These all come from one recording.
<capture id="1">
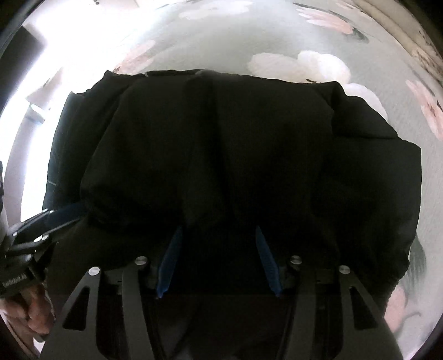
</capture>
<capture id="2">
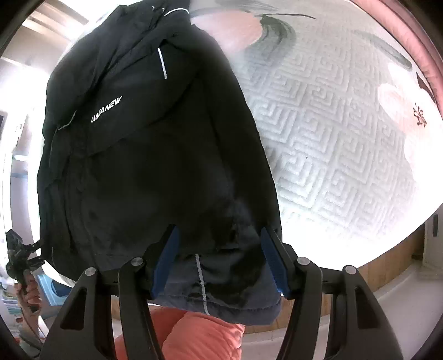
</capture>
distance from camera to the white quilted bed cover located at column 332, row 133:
15.2 centimetres
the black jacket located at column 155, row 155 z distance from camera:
17.1 centimetres
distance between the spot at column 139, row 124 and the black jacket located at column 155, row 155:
5.2 centimetres
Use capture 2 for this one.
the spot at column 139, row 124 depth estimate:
18.2 centimetres
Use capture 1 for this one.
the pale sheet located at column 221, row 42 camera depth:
21.3 centimetres
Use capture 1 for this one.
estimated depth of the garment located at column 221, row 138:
10.3 centimetres
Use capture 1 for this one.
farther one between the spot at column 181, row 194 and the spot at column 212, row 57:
the spot at column 212, row 57
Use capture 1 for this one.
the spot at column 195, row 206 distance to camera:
10.4 centimetres
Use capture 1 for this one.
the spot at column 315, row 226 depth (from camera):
9.7 centimetres
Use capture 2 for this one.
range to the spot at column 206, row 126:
16.4 centimetres
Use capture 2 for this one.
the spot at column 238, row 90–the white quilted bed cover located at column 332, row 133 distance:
11.3 centimetres
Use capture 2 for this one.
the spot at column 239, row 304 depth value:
13.5 centimetres
